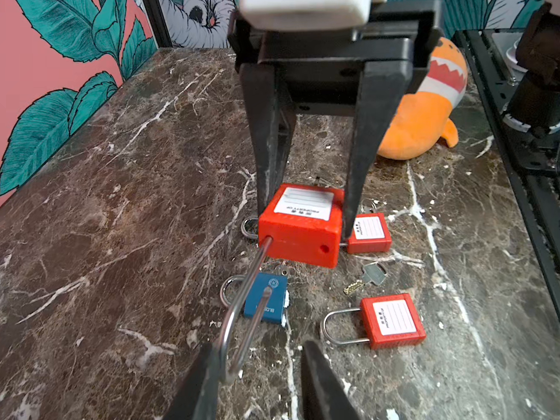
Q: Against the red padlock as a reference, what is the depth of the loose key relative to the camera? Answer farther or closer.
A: Farther
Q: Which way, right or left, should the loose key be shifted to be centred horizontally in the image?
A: Left
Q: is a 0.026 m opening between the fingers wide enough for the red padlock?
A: No
